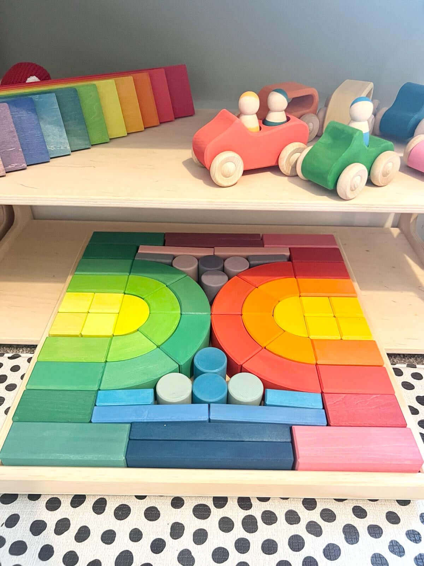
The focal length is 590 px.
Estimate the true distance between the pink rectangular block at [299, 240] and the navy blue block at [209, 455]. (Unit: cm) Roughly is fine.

Approx. 34 cm.

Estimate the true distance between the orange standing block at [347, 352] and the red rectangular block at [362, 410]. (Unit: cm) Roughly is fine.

Approx. 7 cm.

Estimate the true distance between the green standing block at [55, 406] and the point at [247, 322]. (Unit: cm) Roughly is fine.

Approx. 22 cm.

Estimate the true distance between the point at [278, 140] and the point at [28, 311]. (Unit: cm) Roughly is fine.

Approx. 35 cm.

